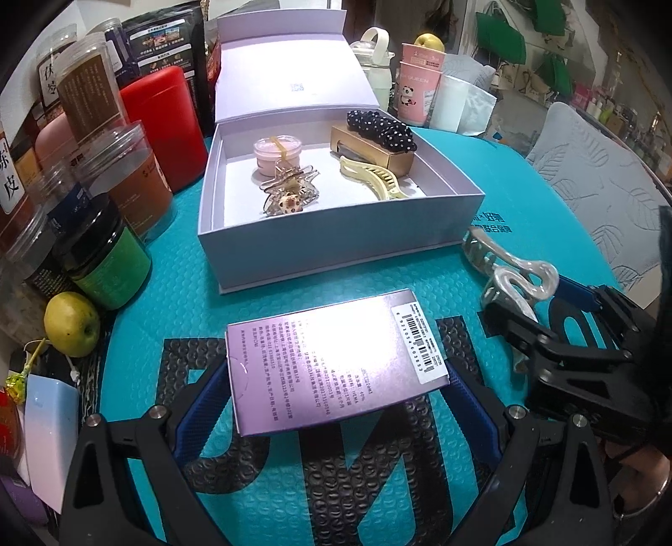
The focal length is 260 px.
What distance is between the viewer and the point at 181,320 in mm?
164

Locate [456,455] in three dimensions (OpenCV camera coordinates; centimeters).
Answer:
(7.5, 10.6, 12.0)

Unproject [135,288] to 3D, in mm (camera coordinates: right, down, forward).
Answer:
(-165, 4, 167)

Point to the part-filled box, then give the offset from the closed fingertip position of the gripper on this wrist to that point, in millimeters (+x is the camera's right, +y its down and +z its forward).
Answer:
(336,252), offset (1, -58, 53)

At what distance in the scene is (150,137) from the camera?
7.30 inches

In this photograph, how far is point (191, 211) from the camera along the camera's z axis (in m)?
0.234

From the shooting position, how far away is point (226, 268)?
0.162 meters

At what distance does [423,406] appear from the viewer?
140mm

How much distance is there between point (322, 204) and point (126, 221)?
0.182 m

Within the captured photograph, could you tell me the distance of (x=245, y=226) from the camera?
14.1 cm

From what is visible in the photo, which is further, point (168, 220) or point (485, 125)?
point (485, 125)

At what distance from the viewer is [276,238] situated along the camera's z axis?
0.513 ft

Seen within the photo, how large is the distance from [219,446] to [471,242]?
238mm

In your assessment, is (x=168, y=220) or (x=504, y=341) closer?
(x=504, y=341)

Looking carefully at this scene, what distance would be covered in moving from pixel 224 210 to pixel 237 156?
0.119m

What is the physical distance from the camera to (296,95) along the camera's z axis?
27.2cm

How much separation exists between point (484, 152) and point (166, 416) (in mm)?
529

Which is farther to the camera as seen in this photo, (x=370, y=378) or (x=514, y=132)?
(x=514, y=132)

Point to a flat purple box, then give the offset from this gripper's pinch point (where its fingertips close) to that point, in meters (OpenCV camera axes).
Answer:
(332,361), offset (-0.001, -0.004, -0.030)
